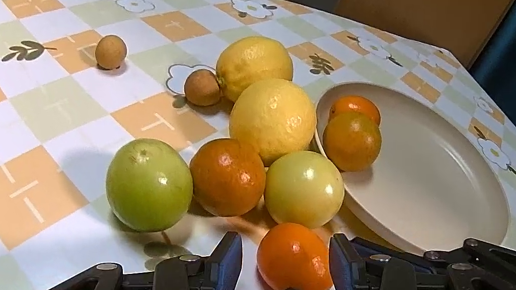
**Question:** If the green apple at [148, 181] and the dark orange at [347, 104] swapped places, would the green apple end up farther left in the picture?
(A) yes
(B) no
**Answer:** B

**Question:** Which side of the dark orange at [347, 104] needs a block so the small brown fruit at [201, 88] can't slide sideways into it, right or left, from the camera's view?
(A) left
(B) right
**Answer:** A

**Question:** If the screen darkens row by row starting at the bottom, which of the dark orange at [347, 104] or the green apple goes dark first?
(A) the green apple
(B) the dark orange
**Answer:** A

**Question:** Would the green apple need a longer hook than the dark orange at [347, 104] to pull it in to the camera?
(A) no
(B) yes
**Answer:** A

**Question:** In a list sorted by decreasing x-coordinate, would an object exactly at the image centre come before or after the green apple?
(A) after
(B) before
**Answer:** B

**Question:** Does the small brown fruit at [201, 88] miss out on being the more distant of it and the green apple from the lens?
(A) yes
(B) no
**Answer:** B

